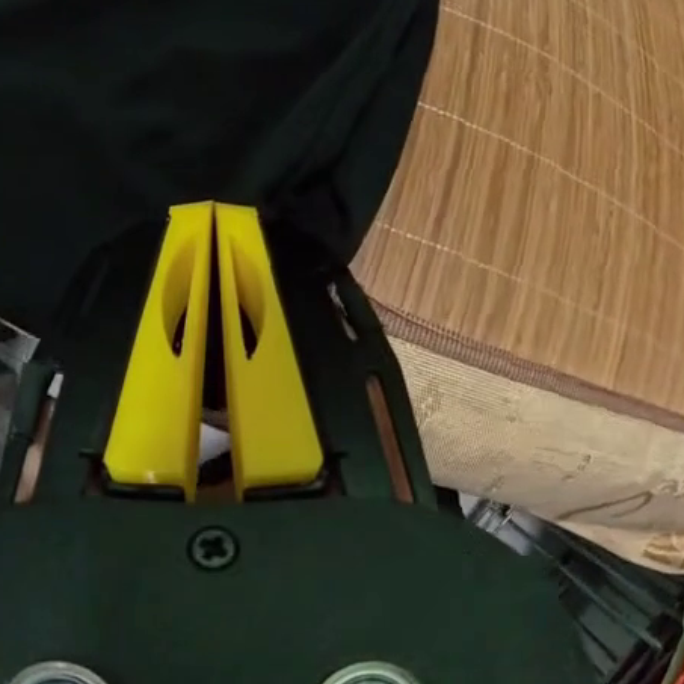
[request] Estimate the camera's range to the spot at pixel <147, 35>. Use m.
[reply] 0.123 m.
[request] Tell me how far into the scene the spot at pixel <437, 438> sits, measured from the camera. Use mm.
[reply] 208 mm.
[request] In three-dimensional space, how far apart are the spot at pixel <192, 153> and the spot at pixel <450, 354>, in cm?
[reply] About 14.2 cm apart.
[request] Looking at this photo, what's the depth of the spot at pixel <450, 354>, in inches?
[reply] Roughly 7.7 in from the viewpoint.
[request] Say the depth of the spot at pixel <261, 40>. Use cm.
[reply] The spot at pixel <261, 40> sits about 13.4 cm away.
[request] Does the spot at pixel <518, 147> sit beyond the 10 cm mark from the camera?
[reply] yes
